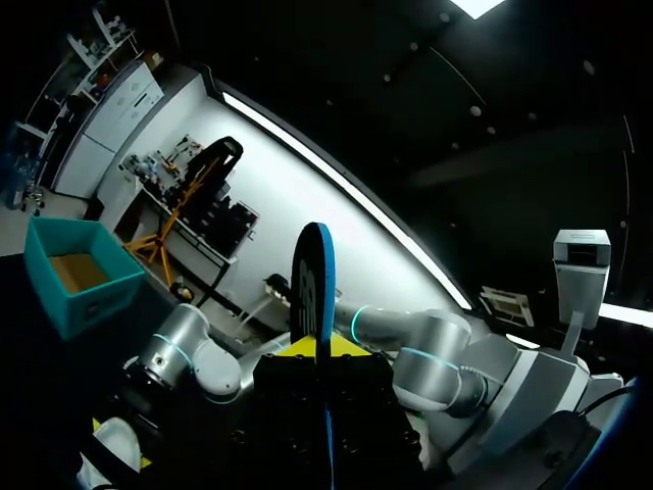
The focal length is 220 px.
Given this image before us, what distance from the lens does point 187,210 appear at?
2.15 meters

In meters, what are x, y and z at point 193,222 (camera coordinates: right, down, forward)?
(-1.638, -0.352, 2.315)

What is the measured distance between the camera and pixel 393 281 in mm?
3535

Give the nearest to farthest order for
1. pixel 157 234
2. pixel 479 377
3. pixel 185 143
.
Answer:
pixel 479 377
pixel 157 234
pixel 185 143

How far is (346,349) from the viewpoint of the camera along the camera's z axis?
0.308 ft

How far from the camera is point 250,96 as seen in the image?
2454 millimetres

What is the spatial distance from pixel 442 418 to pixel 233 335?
352.4cm

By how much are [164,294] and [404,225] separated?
3.16 meters

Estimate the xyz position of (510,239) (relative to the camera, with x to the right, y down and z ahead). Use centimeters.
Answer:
(254.3, -15.0, 214.2)

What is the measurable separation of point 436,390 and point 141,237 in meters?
3.25

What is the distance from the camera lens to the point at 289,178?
9.900ft

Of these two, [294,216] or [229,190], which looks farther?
[294,216]

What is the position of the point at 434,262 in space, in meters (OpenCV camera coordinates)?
(1.833, 0.210, 3.300)

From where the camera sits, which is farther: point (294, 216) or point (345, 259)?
point (345, 259)

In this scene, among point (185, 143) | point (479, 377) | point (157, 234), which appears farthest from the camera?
point (185, 143)

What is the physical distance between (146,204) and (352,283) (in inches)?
134.75

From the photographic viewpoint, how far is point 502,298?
2.34 meters

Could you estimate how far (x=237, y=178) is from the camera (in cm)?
279.5

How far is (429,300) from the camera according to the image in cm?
376.9

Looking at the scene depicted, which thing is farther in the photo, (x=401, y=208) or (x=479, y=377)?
(x=401, y=208)

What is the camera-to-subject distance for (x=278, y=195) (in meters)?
2.97

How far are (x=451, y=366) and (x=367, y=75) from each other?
2640 mm

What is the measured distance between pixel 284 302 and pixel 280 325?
80.3 cm
